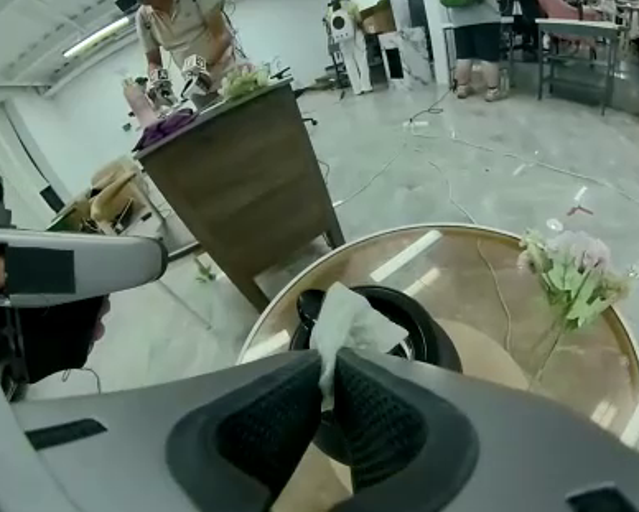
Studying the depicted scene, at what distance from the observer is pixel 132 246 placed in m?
0.109

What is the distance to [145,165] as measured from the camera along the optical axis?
53.7 centimetres

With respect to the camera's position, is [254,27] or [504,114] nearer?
[504,114]

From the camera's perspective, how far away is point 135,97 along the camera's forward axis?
1.835 ft

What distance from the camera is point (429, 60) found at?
2.425m

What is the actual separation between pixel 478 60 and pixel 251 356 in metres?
2.800

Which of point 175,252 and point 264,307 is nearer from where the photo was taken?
point 175,252

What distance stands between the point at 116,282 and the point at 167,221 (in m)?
1.152

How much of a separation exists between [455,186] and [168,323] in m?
1.668

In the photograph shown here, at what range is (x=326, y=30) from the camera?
12.226 feet

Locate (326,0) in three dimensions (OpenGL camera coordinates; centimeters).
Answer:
(9.0, 496.7, -339.8)

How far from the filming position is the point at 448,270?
408mm

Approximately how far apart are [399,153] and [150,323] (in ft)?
6.132

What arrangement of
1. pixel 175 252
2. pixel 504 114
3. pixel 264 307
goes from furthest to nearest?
pixel 504 114, pixel 264 307, pixel 175 252

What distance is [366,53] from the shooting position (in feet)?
8.968

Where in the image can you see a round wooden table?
(483, 305)

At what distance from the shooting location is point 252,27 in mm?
3375

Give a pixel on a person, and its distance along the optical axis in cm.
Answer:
(178,15), 76.5 cm

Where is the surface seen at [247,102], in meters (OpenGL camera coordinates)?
(-0.194, 0.399, -0.570)
